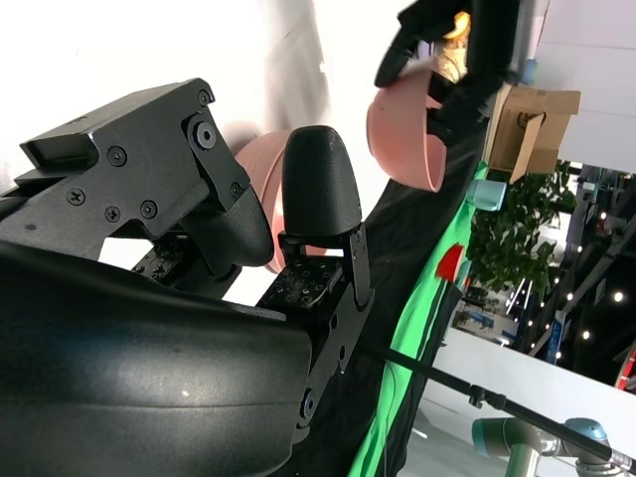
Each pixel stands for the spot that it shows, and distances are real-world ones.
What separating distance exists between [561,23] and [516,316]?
4.095 metres

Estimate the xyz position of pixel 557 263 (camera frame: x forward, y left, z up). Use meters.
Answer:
(4.998, -3.051, -0.290)

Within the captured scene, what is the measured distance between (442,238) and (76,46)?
2.873 feet

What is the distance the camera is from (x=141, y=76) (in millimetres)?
224

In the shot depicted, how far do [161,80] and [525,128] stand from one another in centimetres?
190.1

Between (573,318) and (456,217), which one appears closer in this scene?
(456,217)

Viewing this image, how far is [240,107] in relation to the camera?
0.315 metres

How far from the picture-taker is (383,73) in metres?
0.336

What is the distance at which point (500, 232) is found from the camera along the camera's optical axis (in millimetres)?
3214

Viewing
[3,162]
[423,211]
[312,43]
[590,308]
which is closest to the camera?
[3,162]

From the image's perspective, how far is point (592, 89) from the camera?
184.9 centimetres

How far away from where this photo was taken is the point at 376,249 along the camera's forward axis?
95.0cm

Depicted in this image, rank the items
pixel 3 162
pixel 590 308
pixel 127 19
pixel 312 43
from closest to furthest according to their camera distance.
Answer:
pixel 3 162, pixel 127 19, pixel 312 43, pixel 590 308

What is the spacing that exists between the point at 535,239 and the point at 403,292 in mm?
2825

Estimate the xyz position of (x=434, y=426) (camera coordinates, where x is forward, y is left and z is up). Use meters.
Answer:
(1.633, -0.478, -0.779)

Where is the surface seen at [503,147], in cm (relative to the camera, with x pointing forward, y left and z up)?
(186.1, -87.2, 44.8)

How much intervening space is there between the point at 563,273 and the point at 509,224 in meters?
2.455

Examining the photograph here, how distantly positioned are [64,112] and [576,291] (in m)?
5.889

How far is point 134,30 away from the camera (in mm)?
213

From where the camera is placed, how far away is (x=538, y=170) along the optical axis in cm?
196.5

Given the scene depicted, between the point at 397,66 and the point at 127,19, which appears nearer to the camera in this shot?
the point at 127,19

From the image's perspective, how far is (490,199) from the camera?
1011 millimetres
